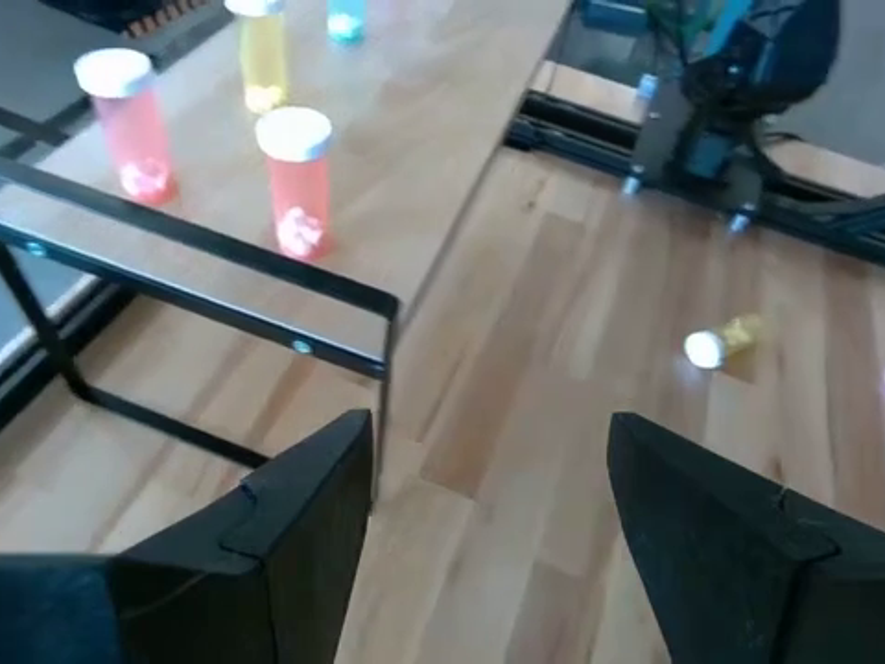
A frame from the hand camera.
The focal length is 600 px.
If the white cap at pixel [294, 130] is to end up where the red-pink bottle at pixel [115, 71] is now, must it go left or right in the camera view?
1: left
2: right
1
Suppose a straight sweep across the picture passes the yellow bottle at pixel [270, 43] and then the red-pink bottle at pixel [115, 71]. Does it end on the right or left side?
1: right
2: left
2
